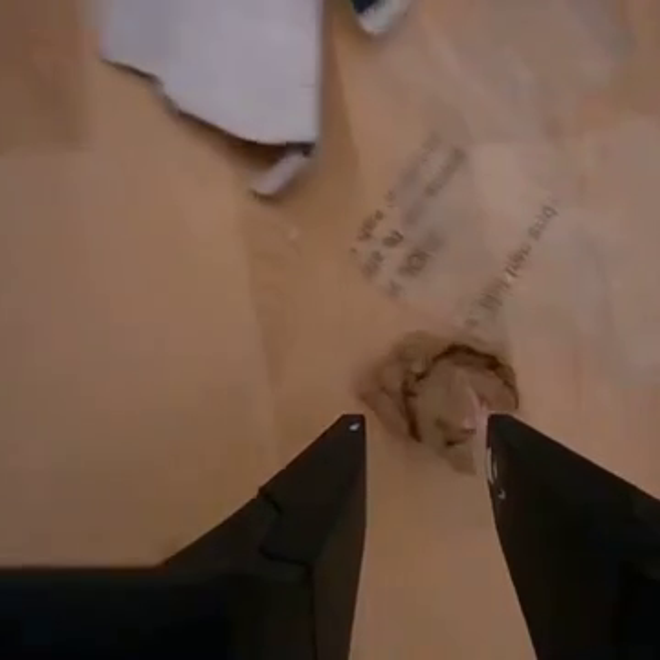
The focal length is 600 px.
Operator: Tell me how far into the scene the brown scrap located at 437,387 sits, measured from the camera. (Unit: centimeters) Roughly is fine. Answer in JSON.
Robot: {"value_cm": 18}
